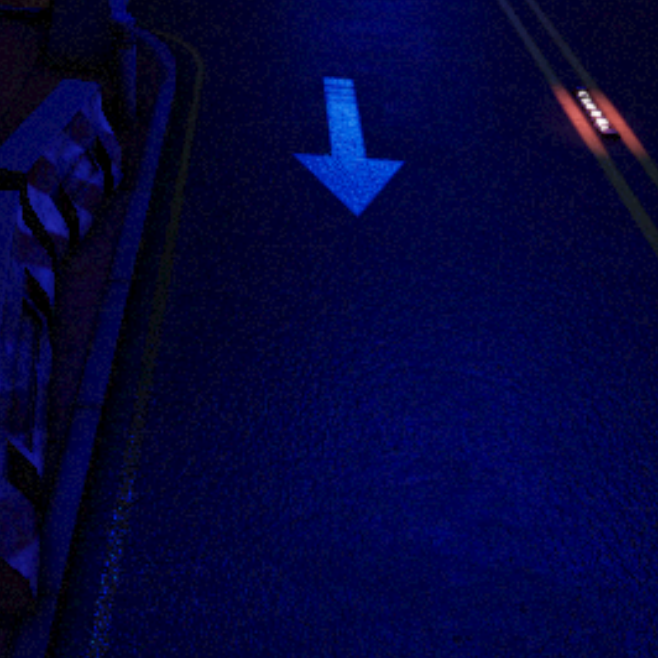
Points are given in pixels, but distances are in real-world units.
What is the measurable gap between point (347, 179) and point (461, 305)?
1991 millimetres

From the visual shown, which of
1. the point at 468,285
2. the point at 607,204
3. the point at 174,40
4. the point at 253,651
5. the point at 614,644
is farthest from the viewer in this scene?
the point at 174,40

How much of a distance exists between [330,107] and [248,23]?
252 centimetres

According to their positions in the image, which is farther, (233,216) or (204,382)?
(233,216)

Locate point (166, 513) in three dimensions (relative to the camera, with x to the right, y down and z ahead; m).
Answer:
(-0.95, 1.06, 4.66)

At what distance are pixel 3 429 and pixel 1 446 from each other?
0.38 ft

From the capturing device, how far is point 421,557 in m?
4.67

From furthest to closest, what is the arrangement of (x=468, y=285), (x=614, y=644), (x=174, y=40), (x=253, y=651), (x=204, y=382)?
(x=174, y=40), (x=468, y=285), (x=204, y=382), (x=614, y=644), (x=253, y=651)

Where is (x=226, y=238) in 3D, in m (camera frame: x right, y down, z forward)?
(-0.89, -0.79, 6.71)

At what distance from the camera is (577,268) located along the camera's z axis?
700 centimetres

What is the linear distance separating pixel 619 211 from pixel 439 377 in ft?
10.7

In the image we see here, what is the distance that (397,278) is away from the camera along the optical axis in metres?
6.59

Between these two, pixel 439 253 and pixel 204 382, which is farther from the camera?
pixel 439 253

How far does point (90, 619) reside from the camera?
4.15 m

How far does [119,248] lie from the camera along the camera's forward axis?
20.1 feet

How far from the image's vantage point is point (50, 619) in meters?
3.92

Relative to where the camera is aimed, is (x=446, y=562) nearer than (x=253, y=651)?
No

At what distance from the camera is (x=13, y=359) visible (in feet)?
14.3

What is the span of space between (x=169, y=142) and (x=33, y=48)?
7.60 feet

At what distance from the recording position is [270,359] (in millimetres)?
5697

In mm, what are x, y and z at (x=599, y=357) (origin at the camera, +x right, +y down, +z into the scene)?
(2053, 192, 6154)

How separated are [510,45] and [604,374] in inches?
253

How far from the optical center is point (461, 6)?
1179 centimetres
